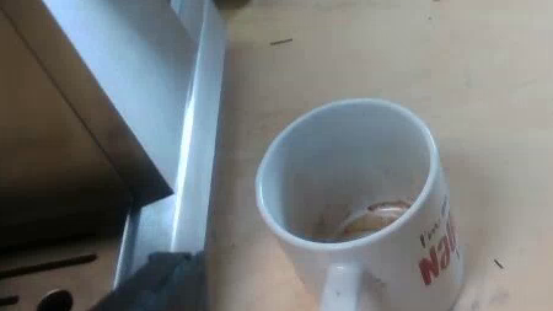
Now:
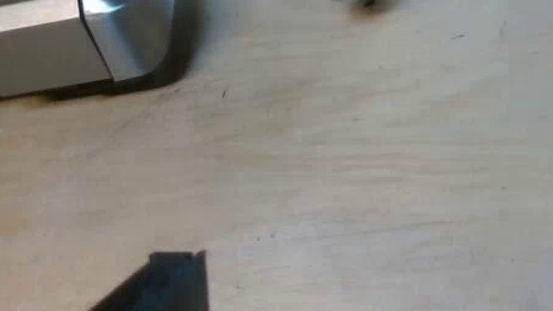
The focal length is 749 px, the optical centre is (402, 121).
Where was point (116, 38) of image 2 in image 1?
out of view
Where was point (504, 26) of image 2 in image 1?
out of view
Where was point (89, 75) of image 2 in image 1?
out of view
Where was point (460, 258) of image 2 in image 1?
out of view
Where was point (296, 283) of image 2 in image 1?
out of view
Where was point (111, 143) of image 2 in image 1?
out of view
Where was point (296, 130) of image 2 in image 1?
out of view
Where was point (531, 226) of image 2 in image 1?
out of view
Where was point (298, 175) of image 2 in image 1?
out of view
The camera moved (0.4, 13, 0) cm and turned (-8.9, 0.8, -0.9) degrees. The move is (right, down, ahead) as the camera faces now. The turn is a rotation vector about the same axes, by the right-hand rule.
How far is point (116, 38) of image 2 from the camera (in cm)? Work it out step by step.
In image 1: out of view, so can't triangulate
Depth ≈ 33.7 cm
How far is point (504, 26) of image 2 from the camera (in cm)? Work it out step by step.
In image 1: out of view, so can't triangulate
Depth ≈ 35.3 cm
